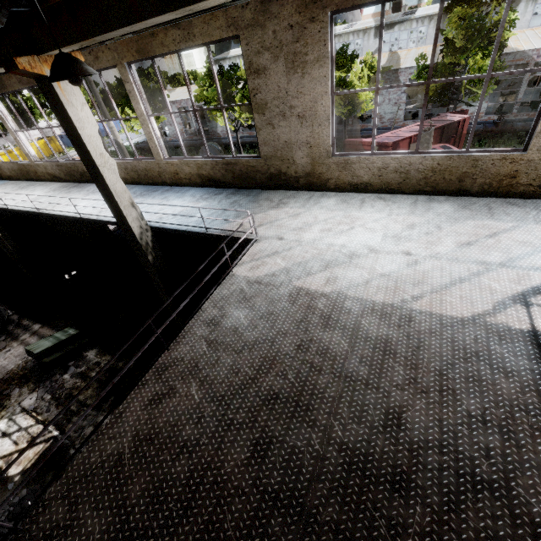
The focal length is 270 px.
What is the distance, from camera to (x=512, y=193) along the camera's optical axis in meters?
5.61

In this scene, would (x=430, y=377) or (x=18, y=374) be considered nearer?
(x=430, y=377)

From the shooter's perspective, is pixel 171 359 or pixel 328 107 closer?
pixel 171 359

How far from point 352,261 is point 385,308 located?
1.19m

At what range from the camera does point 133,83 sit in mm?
7770

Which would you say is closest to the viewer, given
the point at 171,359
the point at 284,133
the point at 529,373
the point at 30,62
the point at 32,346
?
the point at 529,373

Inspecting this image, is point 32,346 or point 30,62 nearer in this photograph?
point 30,62

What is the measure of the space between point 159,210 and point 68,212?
347 cm

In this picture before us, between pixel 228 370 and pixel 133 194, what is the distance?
8462mm

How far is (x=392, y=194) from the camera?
6621 millimetres

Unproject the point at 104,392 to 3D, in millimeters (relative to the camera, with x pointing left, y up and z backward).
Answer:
(1948, -1432, -3172)

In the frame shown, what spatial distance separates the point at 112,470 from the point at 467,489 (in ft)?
11.3

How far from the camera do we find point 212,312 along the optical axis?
4484 mm

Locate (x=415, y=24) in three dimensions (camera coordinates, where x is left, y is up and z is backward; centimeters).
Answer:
(-1871, 3169, -3491)

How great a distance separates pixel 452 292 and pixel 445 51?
18.9 m

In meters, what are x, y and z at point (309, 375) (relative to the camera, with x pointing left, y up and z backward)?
(-0.49, -1.31, -3.36)

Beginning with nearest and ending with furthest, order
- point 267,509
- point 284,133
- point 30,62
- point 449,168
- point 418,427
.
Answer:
point 267,509, point 418,427, point 30,62, point 449,168, point 284,133

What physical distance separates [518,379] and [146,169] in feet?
35.9

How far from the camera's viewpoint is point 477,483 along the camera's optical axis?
7.73 feet

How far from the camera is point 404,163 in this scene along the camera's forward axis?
610cm

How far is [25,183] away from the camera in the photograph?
44.4ft

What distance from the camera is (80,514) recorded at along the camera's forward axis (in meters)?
2.64

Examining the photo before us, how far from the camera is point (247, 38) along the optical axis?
19.3 feet
